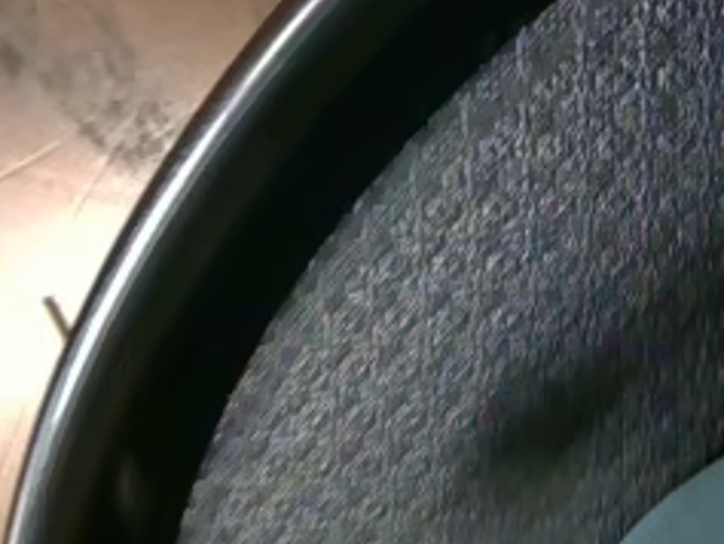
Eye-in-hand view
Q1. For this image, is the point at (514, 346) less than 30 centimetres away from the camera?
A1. Yes

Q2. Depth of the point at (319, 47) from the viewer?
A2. Roughly 9.7 centimetres

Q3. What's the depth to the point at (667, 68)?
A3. Roughly 10.3 centimetres

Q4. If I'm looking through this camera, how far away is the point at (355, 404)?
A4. Roughly 12.5 centimetres

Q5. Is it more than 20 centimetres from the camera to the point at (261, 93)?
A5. No

